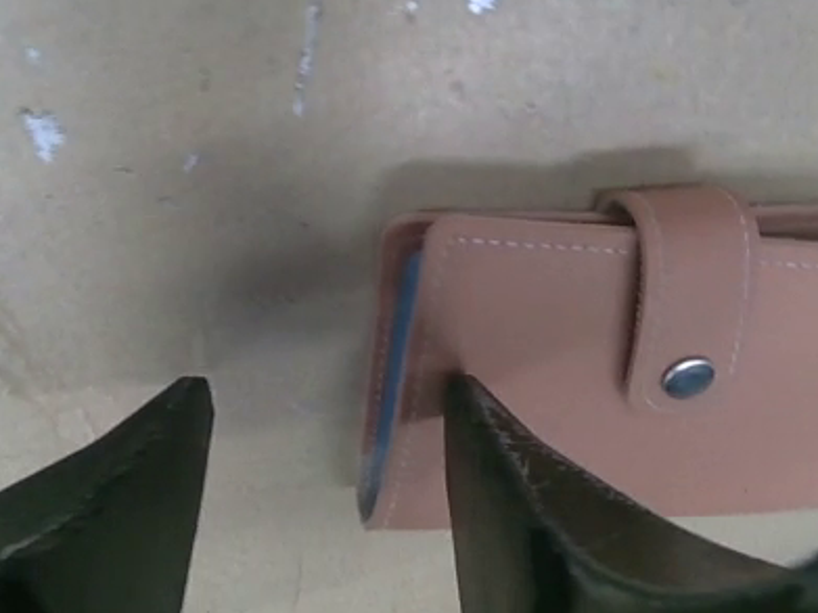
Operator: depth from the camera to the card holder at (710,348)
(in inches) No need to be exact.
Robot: 6
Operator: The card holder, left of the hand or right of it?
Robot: right
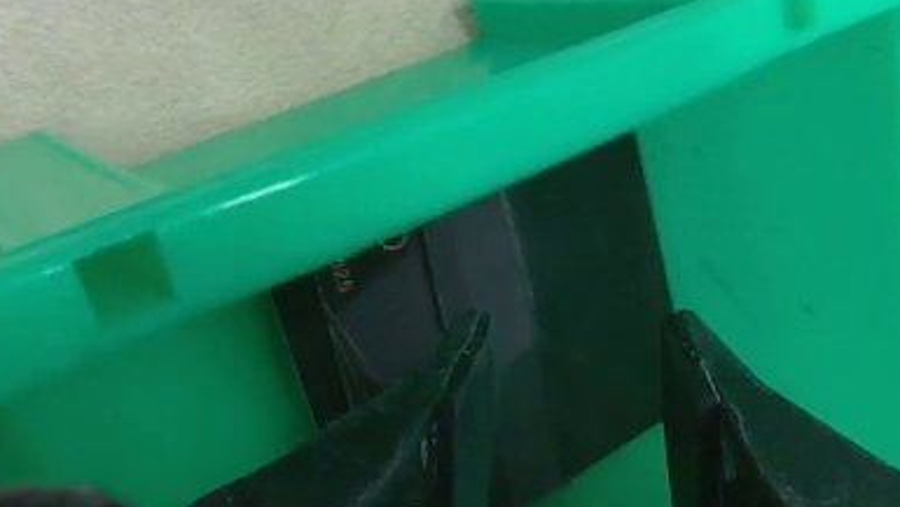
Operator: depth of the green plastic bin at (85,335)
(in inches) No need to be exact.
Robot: 3
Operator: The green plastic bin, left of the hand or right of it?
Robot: left
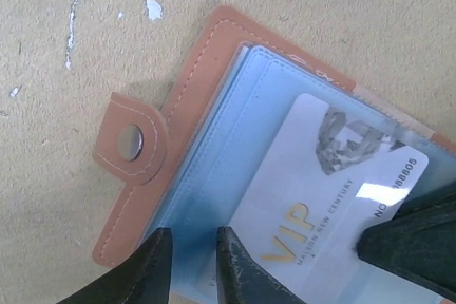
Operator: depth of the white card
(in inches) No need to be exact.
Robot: 6
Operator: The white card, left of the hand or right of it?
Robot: right
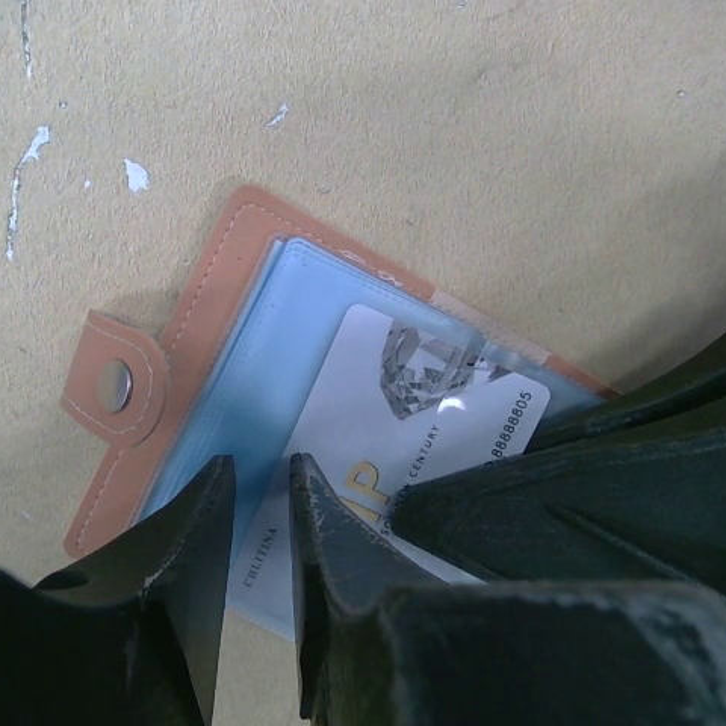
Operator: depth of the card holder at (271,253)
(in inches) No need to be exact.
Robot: 6
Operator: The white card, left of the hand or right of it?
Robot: right
